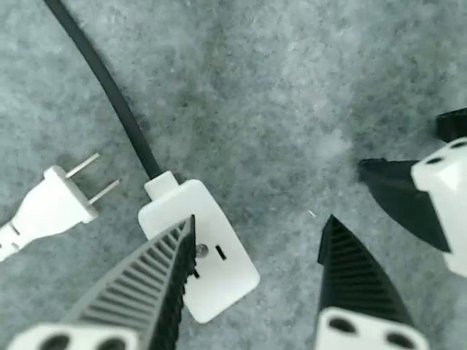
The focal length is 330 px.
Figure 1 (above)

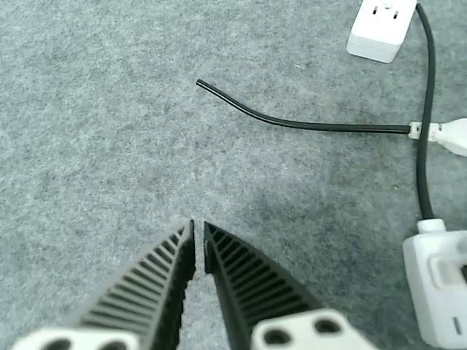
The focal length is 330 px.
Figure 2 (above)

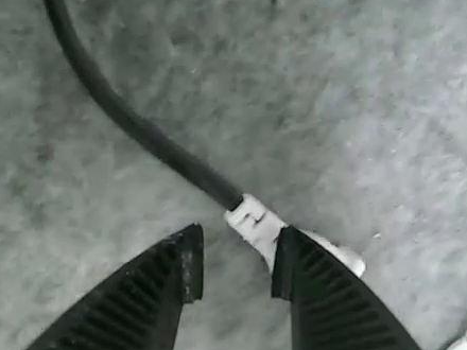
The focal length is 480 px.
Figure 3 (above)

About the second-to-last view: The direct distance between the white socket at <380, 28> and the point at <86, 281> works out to 22.4 cm.
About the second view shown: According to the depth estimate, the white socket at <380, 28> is 19.2 cm from the camera.
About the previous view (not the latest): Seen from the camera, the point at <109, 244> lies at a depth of 19.3 cm.
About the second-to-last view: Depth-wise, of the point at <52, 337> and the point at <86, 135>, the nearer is the point at <52, 337>.
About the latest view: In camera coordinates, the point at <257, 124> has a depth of 12.2 cm.
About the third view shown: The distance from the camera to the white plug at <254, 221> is 12.7 cm.
